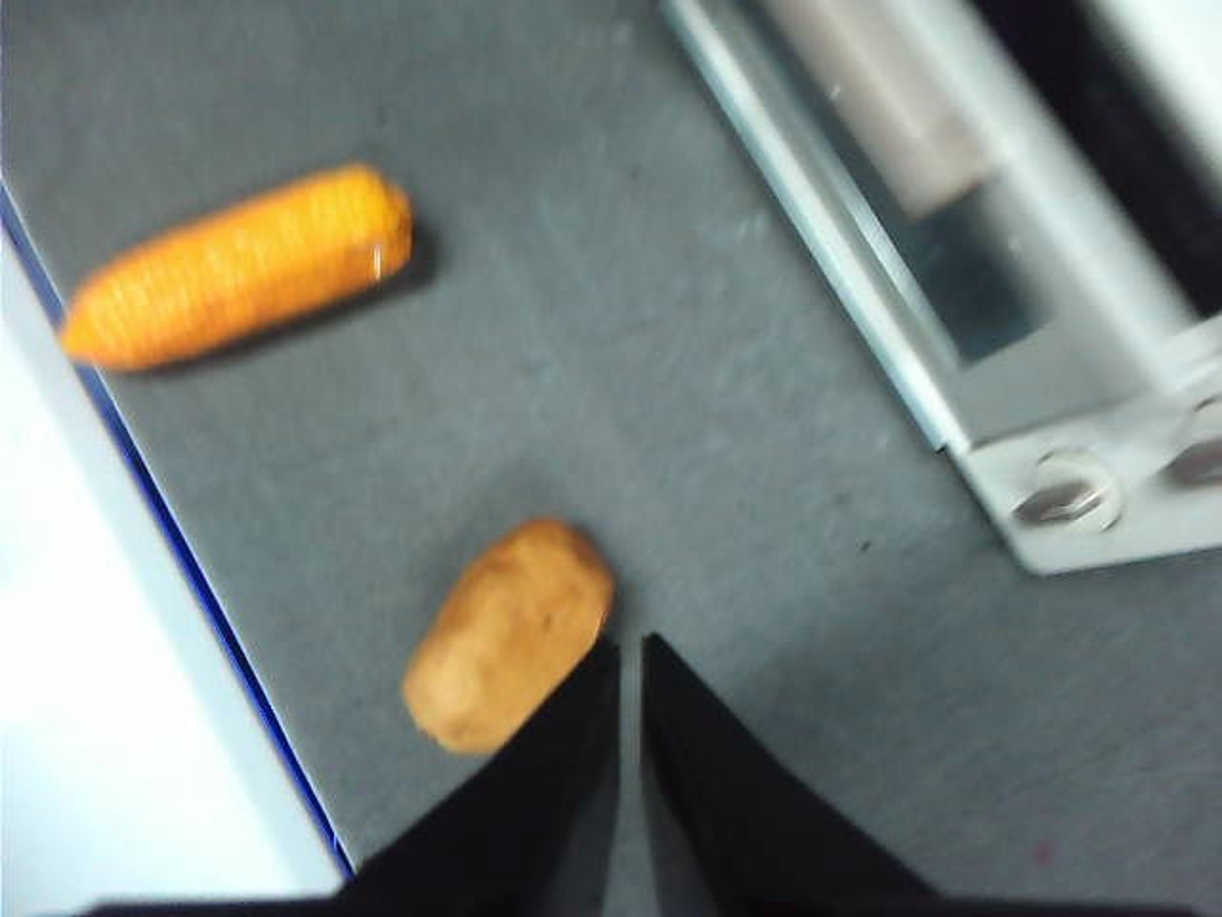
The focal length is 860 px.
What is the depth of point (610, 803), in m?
0.107
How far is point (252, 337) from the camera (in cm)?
35.7
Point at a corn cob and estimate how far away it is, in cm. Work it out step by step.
Pixel: (239, 264)
Edges: (62, 343), (410, 204)
Size in pixels = √((410 - 62)² + (343 - 204)²) = 375 px
Physical size ≈ 13.9 cm
Distance = focal length × physical size / size in pixels = 860 × 13.9 / 375 = 31.9 cm
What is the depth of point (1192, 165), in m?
0.261
